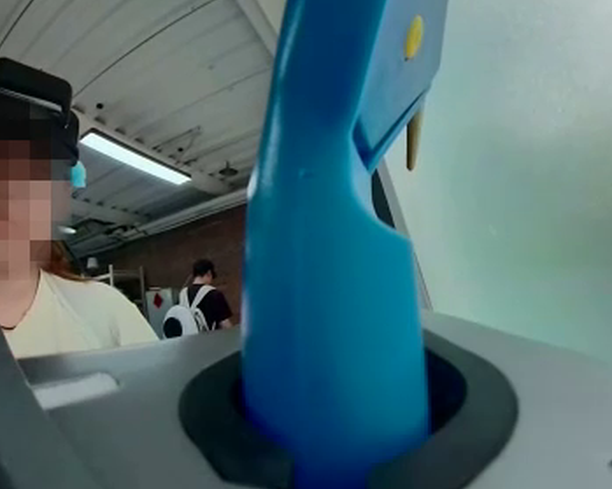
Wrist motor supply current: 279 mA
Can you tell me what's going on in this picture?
A smooth blue object rises from a dark-rimmed opening in a grey surface, with two people behind it in a room with a white ribbed ceiling.
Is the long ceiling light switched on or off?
The long ceiling light is switched on.
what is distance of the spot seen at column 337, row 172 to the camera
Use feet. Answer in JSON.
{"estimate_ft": 0.2}
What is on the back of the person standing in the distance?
A backpack with white straps
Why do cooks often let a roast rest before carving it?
Resting helps the meat hold on to its juices when it is cut.
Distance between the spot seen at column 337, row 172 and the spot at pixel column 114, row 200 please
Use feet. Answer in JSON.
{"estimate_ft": 15.1}
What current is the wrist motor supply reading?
The wrist motor supply current reads 279 mA.
